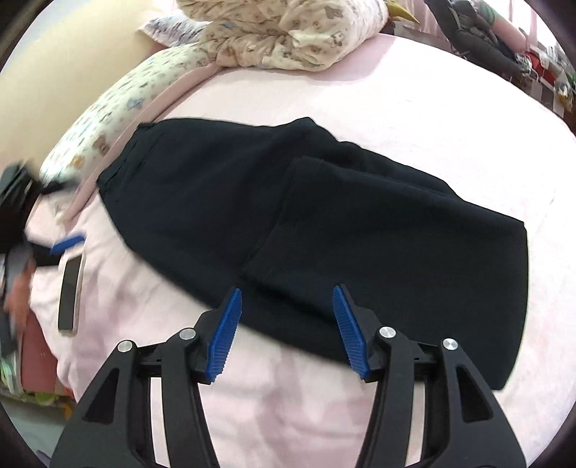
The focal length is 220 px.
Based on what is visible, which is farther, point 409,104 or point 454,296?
point 409,104

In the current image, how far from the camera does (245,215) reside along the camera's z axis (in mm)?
226

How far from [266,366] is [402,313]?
0.395ft

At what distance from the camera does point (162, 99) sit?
388 millimetres

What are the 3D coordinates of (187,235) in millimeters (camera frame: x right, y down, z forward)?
(-109, 1, 225)

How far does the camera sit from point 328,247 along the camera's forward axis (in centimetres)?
19.6

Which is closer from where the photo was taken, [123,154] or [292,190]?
[292,190]

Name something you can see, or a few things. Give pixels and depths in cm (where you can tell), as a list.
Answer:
- dark phone (70, 295)
- bunched printed quilt (288, 32)
- pink bed (432, 107): 30.2 cm
- long printed pillow (107, 119)

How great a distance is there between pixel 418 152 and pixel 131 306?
414 mm

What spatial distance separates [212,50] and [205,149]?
413 millimetres

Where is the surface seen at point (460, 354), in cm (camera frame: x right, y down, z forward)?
(6.5, 4.5, 5.5)

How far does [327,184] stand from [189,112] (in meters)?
0.365

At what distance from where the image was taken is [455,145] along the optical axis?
0.252 metres

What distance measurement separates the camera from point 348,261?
0.614ft

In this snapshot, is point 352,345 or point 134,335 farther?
point 134,335

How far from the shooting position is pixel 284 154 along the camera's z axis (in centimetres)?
25.1

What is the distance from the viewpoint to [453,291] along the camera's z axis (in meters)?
0.156

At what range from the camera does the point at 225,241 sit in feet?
0.709
